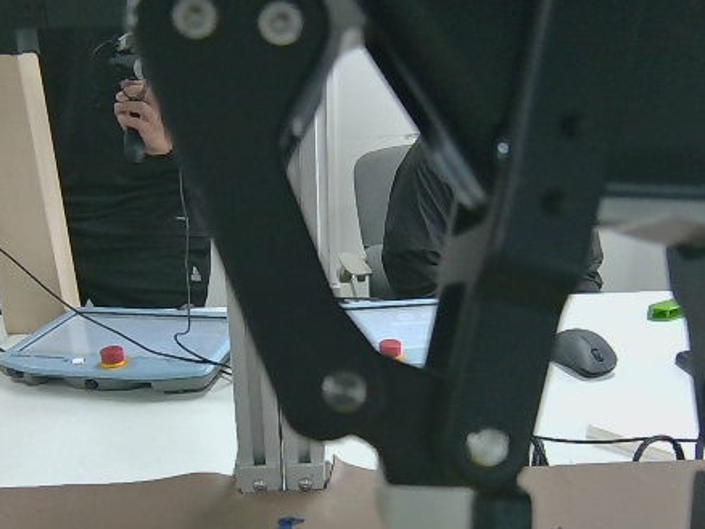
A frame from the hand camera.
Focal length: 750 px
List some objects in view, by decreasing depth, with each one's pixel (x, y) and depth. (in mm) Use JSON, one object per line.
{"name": "gray office chair", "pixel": [374, 172], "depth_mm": 1974}
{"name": "black computer mouse", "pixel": [585, 352], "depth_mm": 987}

